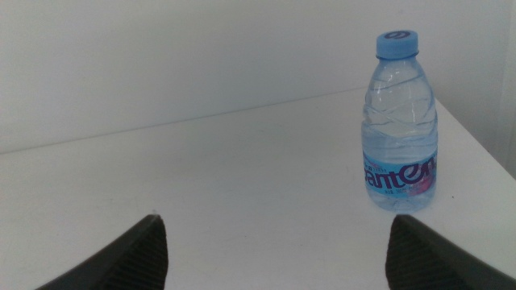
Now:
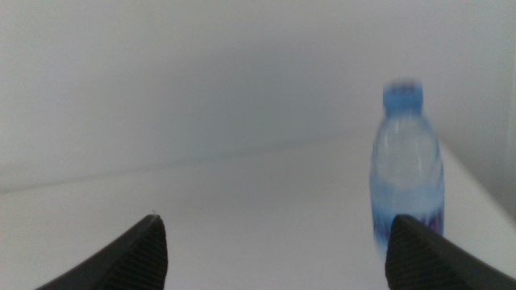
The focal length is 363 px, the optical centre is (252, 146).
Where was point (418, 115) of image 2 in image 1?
[412, 61]
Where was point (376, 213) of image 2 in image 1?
[367, 163]
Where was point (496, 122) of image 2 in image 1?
[491, 75]
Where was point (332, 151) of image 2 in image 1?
[325, 108]
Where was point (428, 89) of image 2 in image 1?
[424, 42]
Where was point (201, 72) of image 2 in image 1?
[190, 28]
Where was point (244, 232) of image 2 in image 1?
[237, 189]
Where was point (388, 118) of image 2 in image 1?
[381, 65]
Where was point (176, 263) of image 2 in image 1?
[171, 220]
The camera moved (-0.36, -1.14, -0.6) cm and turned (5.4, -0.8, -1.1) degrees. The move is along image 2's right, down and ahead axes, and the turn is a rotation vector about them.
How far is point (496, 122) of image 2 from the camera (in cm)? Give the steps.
Match in image 1: (491, 75)
Lens distortion: small
Corrected for the turn = (491, 75) rotated by (-5.4, 0.8, 1.1) degrees = (496, 114)
Parallax in y = 114 − 122 = -8 px, too small to triangulate
Estimated depth ≈ 60.5 cm
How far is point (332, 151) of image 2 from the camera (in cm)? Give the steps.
Match in image 1: (325, 108)
Lens distortion: small
Corrected for the turn = (325, 108) rotated by (-5.4, 0.8, 1.1) degrees = (330, 144)
Parallax in y = 144 − 151 = -7 px, too small to triangulate
Estimated depth ≈ 59.1 cm
